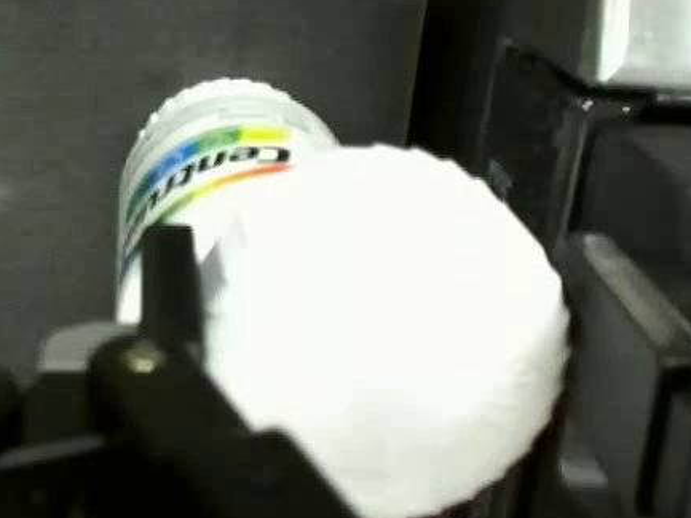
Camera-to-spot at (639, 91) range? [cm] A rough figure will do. About 21 centimeters from the camera.
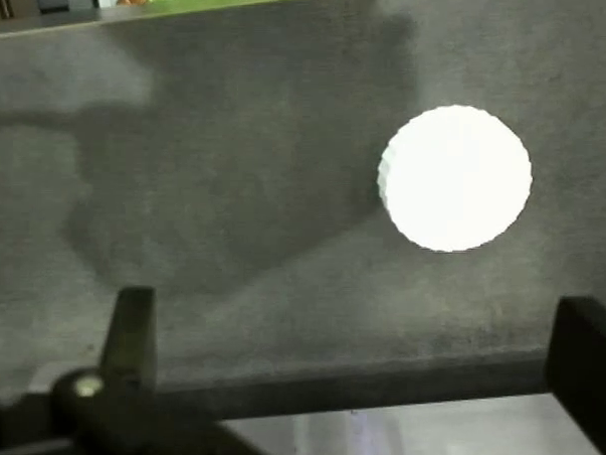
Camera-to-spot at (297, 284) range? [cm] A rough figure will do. About 30 centimeters from the camera.
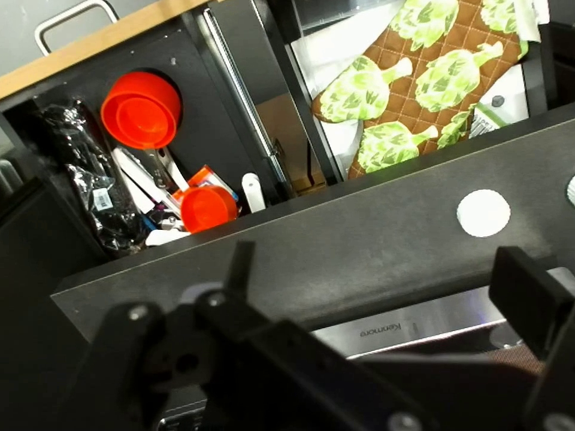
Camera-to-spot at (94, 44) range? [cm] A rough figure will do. About 46 centimeters from the camera.
